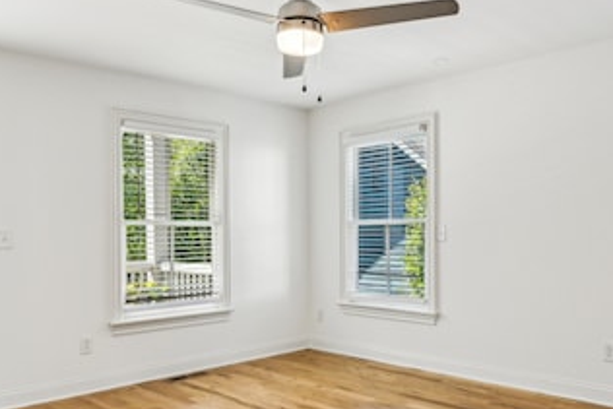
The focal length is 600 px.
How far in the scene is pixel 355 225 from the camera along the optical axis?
6103mm

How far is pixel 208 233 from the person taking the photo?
5757 millimetres

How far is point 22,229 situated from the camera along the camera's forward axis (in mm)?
4553

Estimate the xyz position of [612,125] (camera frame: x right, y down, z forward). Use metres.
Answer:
(2.18, -0.56, 4.25)

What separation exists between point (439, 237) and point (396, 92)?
1438 millimetres

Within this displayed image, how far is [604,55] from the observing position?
14.1 feet

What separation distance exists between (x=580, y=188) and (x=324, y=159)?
2731mm

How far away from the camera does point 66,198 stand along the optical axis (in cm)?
480

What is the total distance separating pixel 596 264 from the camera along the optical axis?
429 centimetres

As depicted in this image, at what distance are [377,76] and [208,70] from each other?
1.45 metres

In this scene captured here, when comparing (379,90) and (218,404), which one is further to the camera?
(379,90)

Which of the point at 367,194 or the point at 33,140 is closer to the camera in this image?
the point at 33,140

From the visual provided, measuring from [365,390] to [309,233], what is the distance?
7.30ft

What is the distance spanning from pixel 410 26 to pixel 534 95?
1.31 meters

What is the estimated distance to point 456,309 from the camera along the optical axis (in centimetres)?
514

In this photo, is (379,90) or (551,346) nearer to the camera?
(551,346)

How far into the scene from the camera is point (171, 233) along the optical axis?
5499 mm

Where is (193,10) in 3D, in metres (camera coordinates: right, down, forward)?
(-0.68, -1.17, 3.74)

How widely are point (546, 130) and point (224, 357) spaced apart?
3510 mm

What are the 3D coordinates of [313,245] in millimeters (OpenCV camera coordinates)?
(82, 450, 6518)

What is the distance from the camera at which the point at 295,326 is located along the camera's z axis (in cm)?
639
